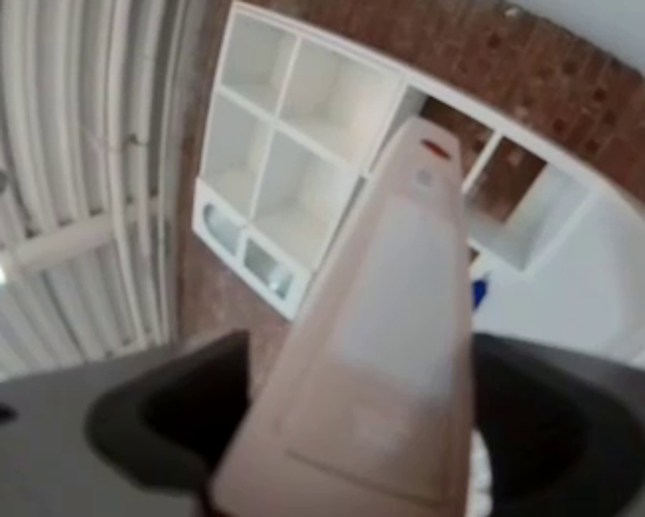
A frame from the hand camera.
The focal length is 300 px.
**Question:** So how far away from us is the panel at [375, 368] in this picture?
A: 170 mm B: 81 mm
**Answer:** B: 81 mm

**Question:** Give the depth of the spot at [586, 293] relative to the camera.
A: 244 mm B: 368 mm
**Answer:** B: 368 mm

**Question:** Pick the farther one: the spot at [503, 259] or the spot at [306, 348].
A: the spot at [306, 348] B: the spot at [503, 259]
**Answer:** B: the spot at [503, 259]

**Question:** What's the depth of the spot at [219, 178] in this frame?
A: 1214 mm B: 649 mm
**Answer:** A: 1214 mm

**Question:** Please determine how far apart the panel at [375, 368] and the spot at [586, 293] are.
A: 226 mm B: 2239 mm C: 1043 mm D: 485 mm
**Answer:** D: 485 mm

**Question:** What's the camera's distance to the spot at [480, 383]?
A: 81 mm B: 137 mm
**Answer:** A: 81 mm

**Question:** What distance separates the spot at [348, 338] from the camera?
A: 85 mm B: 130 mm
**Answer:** A: 85 mm

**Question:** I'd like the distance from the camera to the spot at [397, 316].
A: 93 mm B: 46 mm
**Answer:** A: 93 mm

